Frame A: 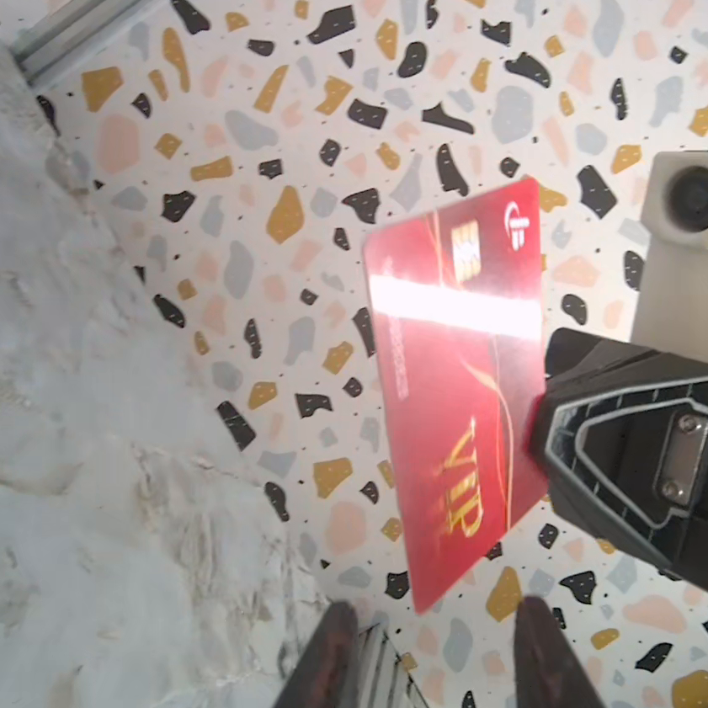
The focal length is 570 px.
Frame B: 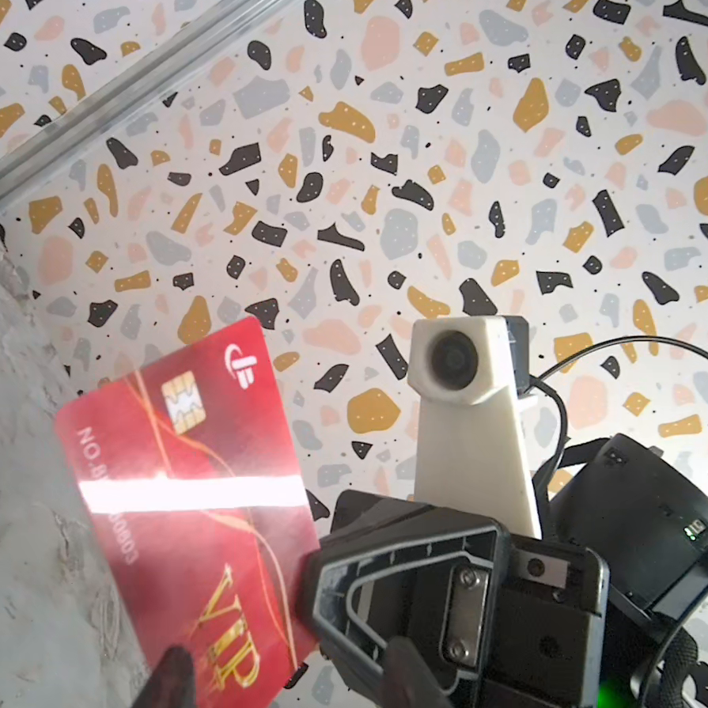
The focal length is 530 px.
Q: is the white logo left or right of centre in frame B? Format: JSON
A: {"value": "left"}
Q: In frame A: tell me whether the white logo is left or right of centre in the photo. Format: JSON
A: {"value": "right"}
